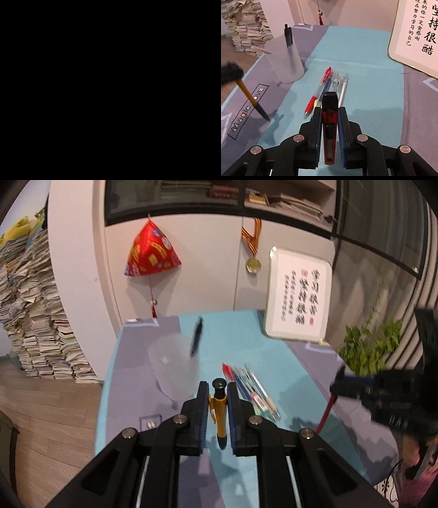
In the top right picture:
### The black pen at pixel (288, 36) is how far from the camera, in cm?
25.2 centimeters

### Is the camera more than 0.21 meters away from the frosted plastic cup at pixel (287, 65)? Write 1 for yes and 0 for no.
1

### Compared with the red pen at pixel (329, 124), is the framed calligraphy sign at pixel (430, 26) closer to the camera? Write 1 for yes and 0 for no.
0

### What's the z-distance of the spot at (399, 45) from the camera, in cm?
30.8 centimeters

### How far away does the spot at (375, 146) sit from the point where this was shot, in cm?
7.2 centimeters

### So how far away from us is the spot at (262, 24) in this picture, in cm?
97.5 centimeters

